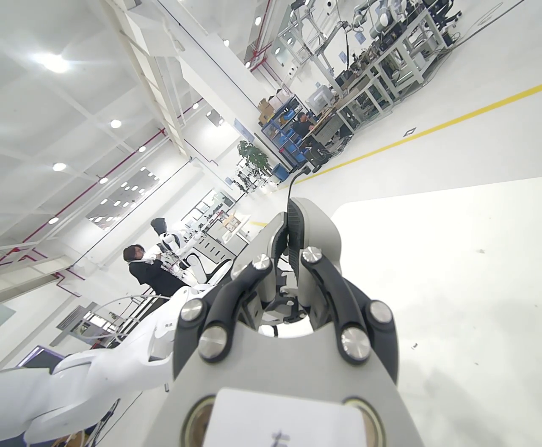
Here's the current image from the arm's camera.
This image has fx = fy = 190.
Prompt: between point 99,98 and point 142,20 which is further from camera
Response: point 99,98

Prompt: How far does point 409,396 lie from the point of view of this shot?
Response: approx. 28 cm

Prompt: Quick one: depth of point 370,76?
Response: approx. 329 cm

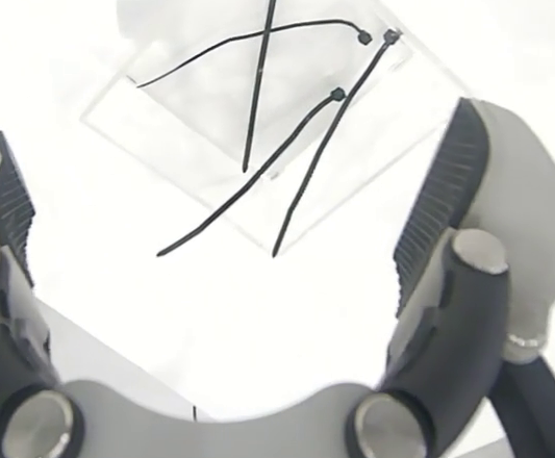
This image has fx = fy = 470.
Prompt: between point 464,176 and point 169,204 which is further from camera
Response: point 169,204

Prompt: How far does point 554,14 lie from the point of view of this shot?
Response: approx. 18 cm

Prompt: Quick one: depth of point 161,332?
Response: approx. 28 cm

